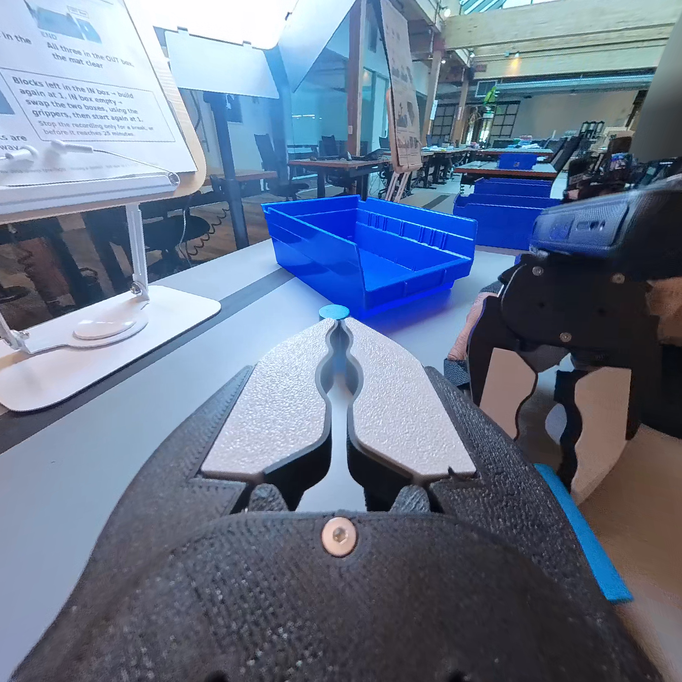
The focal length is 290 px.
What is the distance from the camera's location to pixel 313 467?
0.071 meters

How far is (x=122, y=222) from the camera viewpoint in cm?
125.4

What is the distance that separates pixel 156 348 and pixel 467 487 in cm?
34.9

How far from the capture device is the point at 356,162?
3.113 metres

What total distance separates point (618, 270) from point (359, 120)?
19.492 feet

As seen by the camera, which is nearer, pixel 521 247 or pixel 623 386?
pixel 623 386

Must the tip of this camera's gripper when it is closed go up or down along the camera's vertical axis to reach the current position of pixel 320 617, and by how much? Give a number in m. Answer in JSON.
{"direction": "down", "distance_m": 0.048}

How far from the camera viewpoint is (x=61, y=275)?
4.537ft

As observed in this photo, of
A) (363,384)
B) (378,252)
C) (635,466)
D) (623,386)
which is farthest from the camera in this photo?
(378,252)

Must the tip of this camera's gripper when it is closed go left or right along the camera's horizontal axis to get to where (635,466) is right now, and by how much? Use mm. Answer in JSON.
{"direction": "right", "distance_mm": 215}

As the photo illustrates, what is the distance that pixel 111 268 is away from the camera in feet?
5.438

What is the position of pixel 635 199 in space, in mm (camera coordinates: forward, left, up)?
(95, -98, 47)

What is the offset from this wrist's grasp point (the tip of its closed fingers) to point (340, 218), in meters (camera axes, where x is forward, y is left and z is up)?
(0.440, 0.001, 0.241)

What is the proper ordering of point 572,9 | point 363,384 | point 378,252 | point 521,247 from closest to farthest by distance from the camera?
point 363,384, point 378,252, point 521,247, point 572,9

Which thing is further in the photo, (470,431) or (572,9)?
(572,9)

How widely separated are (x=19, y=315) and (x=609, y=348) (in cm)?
269.9

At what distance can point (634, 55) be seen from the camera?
4828 mm

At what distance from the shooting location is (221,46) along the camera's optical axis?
18.27 inches

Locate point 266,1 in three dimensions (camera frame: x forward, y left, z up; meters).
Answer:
(0.423, 0.110, 0.503)

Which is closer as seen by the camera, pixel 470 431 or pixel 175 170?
pixel 470 431

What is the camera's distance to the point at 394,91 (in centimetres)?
89.6

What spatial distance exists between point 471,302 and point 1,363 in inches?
21.97

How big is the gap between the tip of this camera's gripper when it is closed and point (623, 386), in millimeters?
165

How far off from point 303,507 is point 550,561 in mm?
162

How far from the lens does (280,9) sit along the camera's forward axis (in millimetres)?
440

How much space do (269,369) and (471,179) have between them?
10.624ft

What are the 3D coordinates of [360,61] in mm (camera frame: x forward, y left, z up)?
(4409, -298, 4311)
